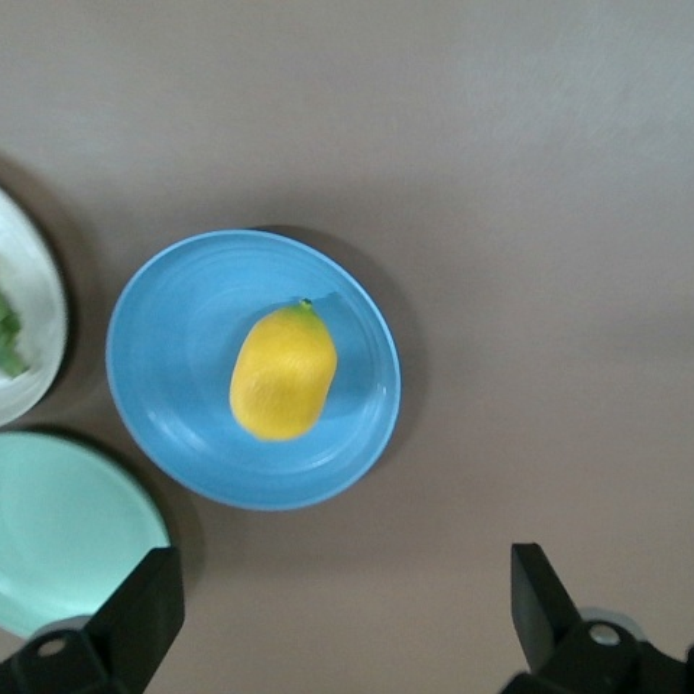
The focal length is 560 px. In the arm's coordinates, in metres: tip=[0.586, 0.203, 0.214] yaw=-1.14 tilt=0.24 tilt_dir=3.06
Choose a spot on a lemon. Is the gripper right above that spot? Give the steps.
Lemon: at (286, 360)
Going straight down, the gripper lands at: (405, 331)
Gap right in the image: about -0.064 m
Gap up in the image: about 0.000 m
Image right, in the arm's axes = (cos(yaw), sin(yaw)) = (cos(-1.14), sin(-1.14)) = (0.418, -0.909)
Image up, in the arm's axes = (-sin(yaw), cos(yaw)) = (0.909, 0.418)
Move = gap right * image right + gap up * image up = -0.064 * (0.418, -0.909) + 0.000 * (0.909, 0.418) = (-0.027, 0.058) m
Goal = tip + move = (0.586, 0.203) + (-0.027, 0.058) = (0.559, 0.261) m
Distance to move = sqrt((-0.027)^2 + 0.058^2) = 0.064 m
Lined up (within 0.02 m)? 0.064 >= 0.02, so no
